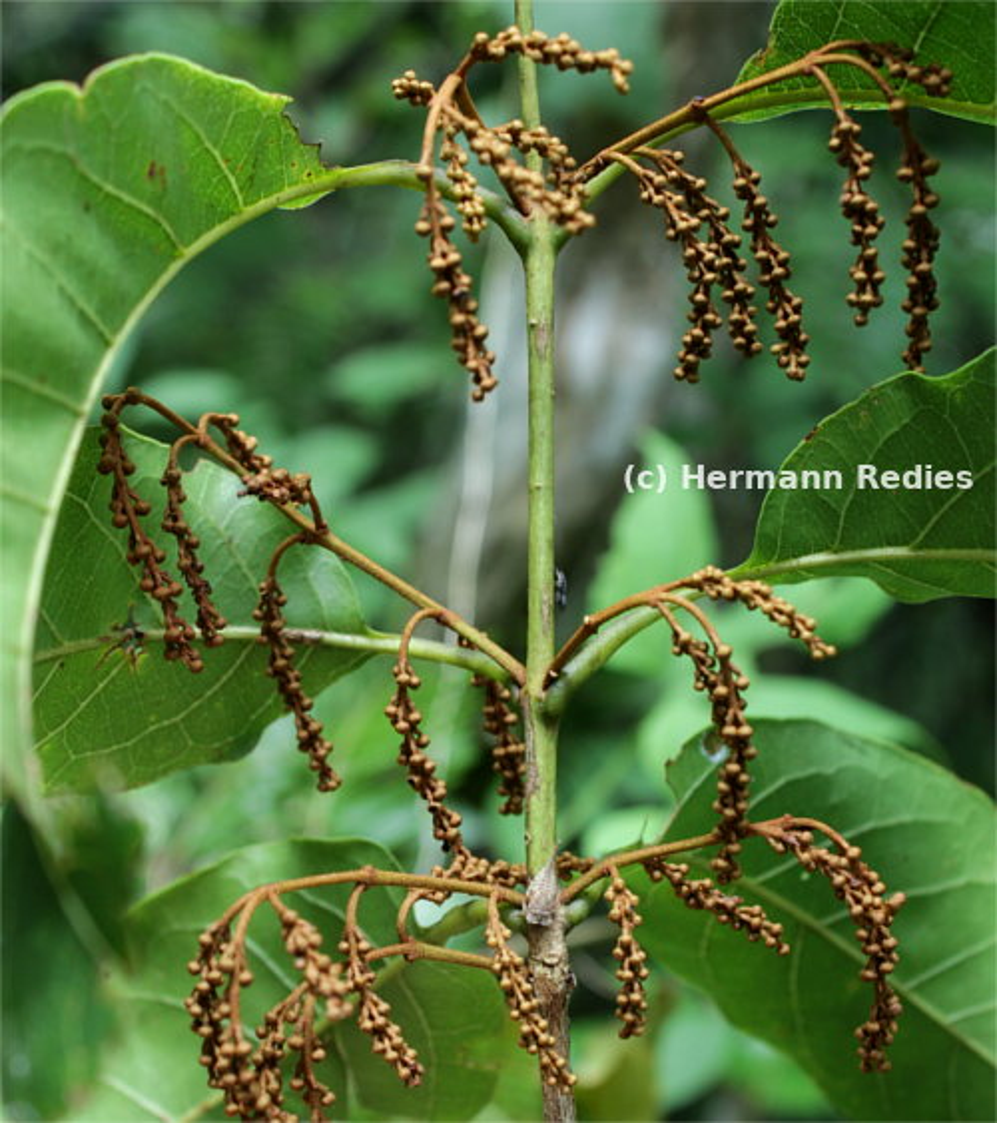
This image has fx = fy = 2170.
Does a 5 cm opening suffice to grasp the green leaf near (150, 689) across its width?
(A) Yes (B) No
B
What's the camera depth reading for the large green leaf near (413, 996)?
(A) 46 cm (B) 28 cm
A
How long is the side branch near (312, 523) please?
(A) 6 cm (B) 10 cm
B
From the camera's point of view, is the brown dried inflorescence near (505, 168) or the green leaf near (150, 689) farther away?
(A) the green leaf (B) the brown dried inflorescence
A
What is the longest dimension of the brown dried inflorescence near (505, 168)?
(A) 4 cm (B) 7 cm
B
